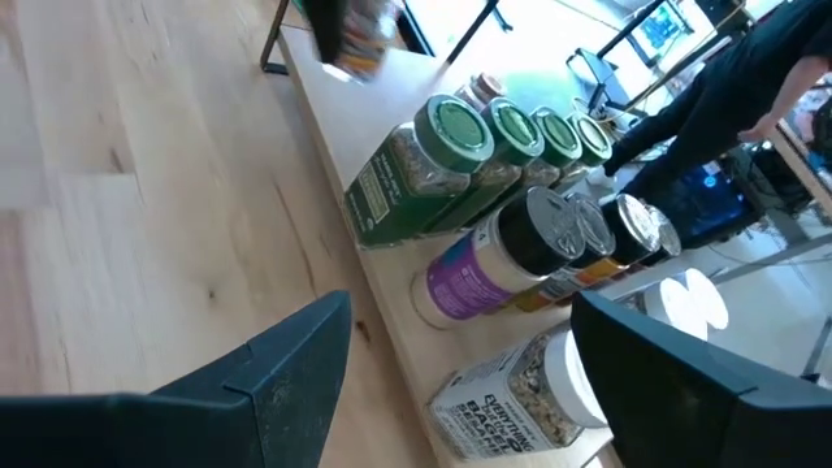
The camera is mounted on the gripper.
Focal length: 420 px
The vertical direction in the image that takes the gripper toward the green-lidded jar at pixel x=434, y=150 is up.
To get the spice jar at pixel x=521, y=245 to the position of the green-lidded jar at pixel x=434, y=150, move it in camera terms 4.5 centimetres left, 4.9 centimetres up and 0.0 centimetres back.
